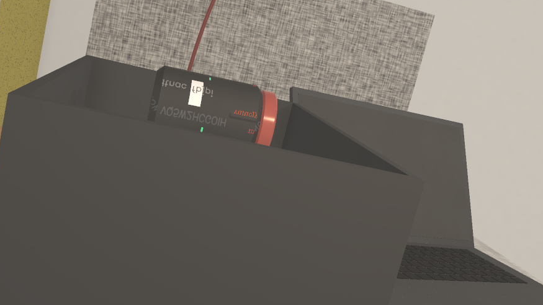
Input: What depth does the camera see the spot at (254, 35) at?
[a] 326.5 centimetres
[b] 206.4 centimetres
[c] 130.5 centimetres
Output: [c]
Input: For the spot at (379, 150) and the jar at (213, 105), which is farther from the camera?
[a] the spot at (379, 150)
[b] the jar at (213, 105)
Output: [a]
Input: The spot at (382, 245) vs the spot at (285, 140): is the first one nearer the camera?
[a] No
[b] Yes
Output: [b]
Input: What's the additional depth of the spot at (279, 21) compared with the spot at (309, 201)?
[a] 182.0 centimetres
[b] 92.7 centimetres
[c] 47.2 centimetres
[d] 357.4 centimetres
Output: [b]
